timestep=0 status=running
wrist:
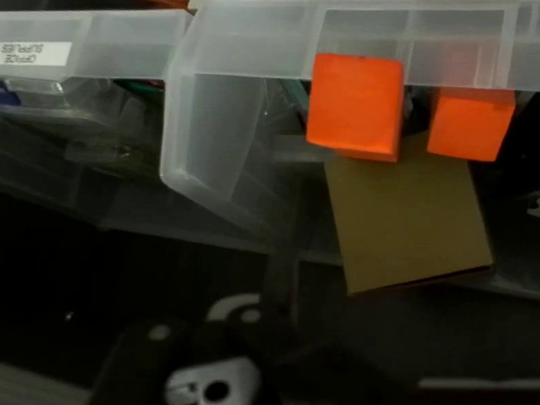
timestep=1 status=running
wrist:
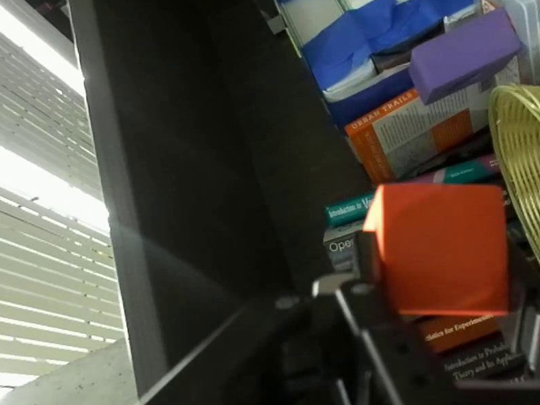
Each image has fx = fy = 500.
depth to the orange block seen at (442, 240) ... 14.8 cm
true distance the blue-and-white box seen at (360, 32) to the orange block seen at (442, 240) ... 37.1 cm
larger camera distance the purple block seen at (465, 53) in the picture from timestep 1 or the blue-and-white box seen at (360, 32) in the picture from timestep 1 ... the blue-and-white box
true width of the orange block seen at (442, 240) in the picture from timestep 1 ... 4.0 cm
